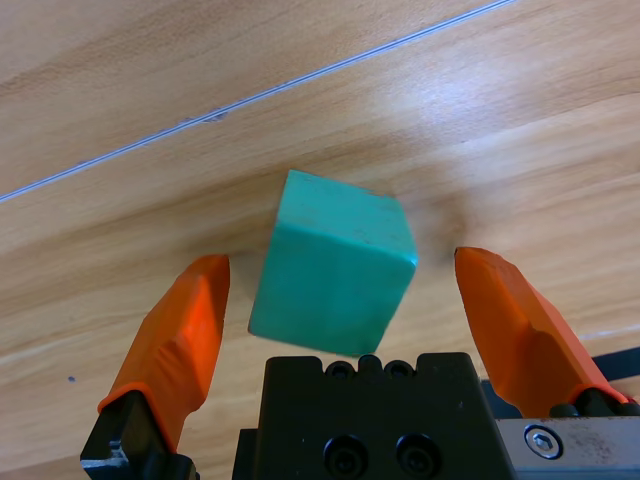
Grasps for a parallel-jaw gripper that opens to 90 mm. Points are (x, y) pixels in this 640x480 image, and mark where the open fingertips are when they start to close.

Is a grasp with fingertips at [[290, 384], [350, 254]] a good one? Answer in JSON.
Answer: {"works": false, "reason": "finger_hits_object"}

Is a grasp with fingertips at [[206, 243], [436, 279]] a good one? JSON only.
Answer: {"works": true}

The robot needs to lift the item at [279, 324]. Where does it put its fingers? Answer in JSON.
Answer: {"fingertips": [[221, 216], [427, 271]]}

